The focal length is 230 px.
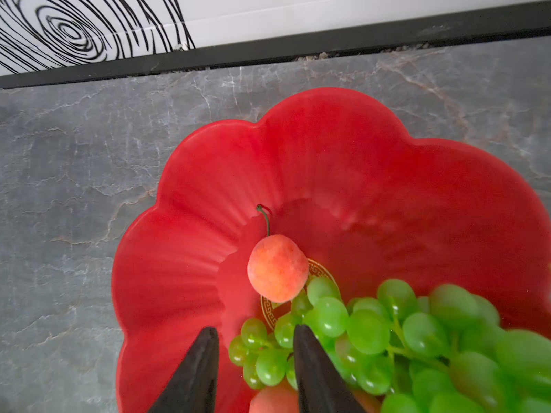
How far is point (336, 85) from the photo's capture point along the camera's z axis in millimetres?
194

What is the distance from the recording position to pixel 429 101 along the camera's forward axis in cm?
17.9

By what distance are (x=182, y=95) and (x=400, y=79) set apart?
19.1 centimetres

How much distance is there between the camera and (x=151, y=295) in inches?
6.50

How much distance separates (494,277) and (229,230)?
6.33 inches

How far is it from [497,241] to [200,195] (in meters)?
0.17

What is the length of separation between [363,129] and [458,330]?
0.340 feet

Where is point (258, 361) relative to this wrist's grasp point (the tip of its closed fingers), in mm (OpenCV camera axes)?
(-1, 42, 54)

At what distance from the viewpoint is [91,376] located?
0.679 feet

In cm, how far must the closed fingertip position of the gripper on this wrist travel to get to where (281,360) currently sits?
6.7

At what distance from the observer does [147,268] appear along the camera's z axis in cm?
16.5

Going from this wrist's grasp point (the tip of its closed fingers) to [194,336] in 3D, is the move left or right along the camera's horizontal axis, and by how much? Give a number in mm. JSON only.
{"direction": "left", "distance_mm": 54}

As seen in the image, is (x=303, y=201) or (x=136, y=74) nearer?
(x=303, y=201)

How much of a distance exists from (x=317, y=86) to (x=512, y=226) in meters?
0.15

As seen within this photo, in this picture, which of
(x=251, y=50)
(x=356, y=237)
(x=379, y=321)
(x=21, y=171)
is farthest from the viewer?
(x=21, y=171)

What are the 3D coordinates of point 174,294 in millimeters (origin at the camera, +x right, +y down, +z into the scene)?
(-79, 64, 174)

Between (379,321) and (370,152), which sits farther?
(370,152)

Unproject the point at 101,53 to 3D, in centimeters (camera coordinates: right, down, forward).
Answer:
(-21.8, -17.9, 26.9)

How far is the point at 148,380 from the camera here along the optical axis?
0.506 ft

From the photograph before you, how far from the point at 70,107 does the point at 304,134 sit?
28.8 centimetres

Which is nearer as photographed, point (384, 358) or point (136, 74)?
point (384, 358)

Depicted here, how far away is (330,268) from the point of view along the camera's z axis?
0.18 m

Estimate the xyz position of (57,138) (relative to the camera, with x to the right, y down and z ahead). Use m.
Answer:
(-0.259, -0.075, 0.251)

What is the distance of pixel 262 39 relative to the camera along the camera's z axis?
0.23 meters

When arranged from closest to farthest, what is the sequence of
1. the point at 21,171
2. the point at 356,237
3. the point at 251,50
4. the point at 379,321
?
the point at 379,321 → the point at 356,237 → the point at 251,50 → the point at 21,171

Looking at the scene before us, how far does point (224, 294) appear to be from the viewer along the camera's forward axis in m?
0.19

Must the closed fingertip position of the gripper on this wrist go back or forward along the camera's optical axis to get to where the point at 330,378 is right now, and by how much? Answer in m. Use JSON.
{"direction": "back", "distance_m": 0.027}
